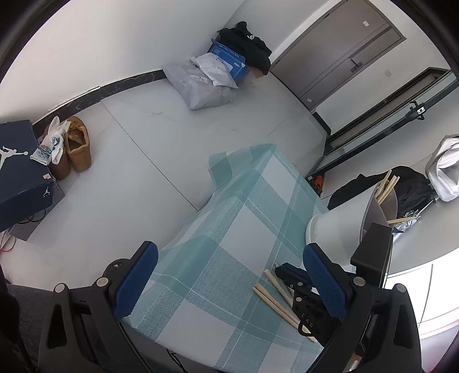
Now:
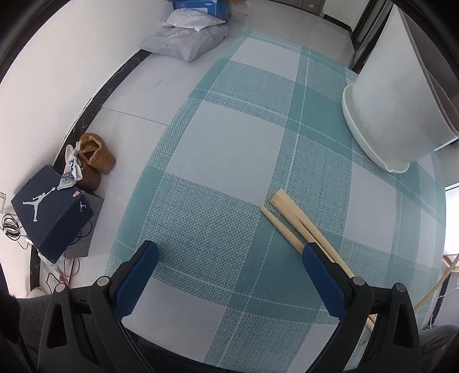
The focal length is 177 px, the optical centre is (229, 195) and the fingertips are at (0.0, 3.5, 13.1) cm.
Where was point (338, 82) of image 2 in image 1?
[309, 208]
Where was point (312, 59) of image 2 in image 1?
[301, 186]
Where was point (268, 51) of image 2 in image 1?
[281, 173]
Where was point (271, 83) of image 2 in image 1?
[276, 204]
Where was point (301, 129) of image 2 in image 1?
[283, 239]
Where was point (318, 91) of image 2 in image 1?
[297, 215]
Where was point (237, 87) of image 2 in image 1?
[261, 201]
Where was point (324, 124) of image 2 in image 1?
[294, 238]
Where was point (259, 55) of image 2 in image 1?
[276, 176]
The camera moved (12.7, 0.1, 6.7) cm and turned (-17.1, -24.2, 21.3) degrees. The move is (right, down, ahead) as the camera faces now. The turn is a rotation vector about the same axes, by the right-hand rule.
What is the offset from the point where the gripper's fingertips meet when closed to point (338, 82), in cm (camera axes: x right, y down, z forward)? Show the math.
Same point in image 1: (309, 208)
Lens distortion: too large to triangulate
Estimated depth ≈ 15.9 cm
Right of the camera ≈ 14.0 cm
Down from the camera ≈ -14.5 cm
Offset = (right, down, depth) − fingertips = (14.0, -14.5, 15.9) − (0.0, 3.5, 13.1) = (14.0, -18.0, 2.8) cm
Between the fingers? no
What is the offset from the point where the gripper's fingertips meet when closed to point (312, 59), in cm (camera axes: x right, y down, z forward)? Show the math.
Same point in image 1: (301, 186)
Lens distortion: too large to triangulate
Estimated depth ≈ 16.6 cm
Right of the camera ≈ 11.3 cm
Down from the camera ≈ -18.5 cm
Offset = (right, down, depth) − fingertips = (11.3, -18.5, 16.6) − (0.0, 3.5, 13.1) = (11.3, -22.0, 3.5) cm
Between the fingers? no
